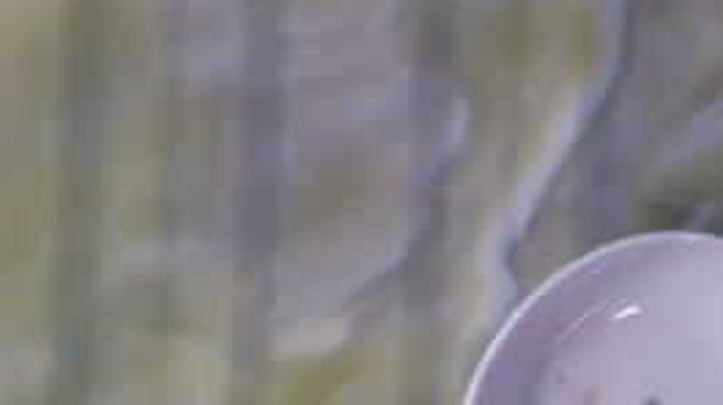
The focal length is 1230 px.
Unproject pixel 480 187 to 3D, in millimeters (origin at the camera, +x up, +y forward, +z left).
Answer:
(4, 294, -28)

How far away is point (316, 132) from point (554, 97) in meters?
0.057

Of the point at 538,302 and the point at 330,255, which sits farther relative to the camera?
the point at 330,255

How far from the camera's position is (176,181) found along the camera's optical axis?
0.292 m

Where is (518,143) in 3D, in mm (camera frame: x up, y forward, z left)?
(14, 294, -38)

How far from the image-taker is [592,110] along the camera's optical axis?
29.3cm

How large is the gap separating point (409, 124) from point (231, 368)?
7.0 centimetres

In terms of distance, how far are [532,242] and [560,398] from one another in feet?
0.125

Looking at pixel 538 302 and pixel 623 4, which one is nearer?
pixel 538 302

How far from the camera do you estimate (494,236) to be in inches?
11.63

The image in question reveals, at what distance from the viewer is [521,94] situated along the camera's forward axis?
0.960 ft

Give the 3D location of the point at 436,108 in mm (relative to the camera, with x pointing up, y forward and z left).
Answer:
(22, 292, -18)

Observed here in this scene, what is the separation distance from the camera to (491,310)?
29.7 cm

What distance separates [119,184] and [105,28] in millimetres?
36

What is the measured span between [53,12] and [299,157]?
6.5cm

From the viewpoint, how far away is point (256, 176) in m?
0.292

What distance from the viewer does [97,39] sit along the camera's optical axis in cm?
28.9

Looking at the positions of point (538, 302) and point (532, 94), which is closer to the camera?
point (538, 302)

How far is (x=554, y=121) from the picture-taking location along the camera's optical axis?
29.3cm

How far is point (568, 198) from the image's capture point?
29.5cm

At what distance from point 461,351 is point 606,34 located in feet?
0.275
